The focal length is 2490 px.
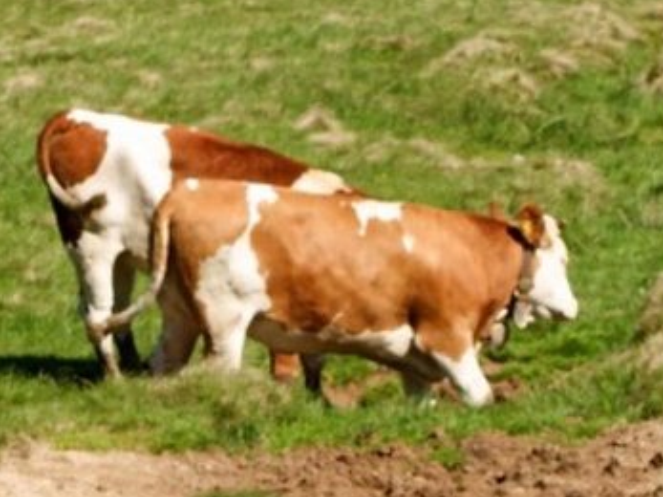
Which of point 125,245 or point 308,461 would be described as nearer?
point 308,461

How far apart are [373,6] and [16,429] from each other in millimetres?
22812

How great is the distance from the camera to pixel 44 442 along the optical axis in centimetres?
1553

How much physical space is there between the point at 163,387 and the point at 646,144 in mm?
13388

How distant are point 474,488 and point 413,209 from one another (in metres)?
3.71

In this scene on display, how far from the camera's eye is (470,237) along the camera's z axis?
17497mm

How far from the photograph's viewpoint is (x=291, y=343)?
17.4 m

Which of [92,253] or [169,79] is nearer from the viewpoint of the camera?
[92,253]

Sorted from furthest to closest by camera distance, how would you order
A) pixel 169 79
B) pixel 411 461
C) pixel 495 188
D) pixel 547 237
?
pixel 169 79 > pixel 495 188 > pixel 547 237 > pixel 411 461

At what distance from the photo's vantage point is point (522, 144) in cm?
2899

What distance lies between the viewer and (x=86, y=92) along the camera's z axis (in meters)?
31.0

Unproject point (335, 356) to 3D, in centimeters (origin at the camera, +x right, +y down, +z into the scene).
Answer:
(3, 84, 1944)

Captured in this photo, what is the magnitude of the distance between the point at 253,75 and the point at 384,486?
1831 cm

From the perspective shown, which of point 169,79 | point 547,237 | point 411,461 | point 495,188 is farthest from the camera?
point 169,79

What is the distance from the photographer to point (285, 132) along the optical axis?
94.8 feet

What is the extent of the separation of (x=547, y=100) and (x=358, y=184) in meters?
5.37

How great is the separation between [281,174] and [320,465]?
4.47 meters

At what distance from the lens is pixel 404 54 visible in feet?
109

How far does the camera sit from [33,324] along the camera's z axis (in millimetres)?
20735

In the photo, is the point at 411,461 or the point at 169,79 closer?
the point at 411,461

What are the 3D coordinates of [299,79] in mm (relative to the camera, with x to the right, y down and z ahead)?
(-418, -2160, 31835)

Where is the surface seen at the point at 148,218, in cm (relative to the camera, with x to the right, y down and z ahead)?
(-138, -22, 1868)

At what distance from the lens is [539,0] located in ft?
126
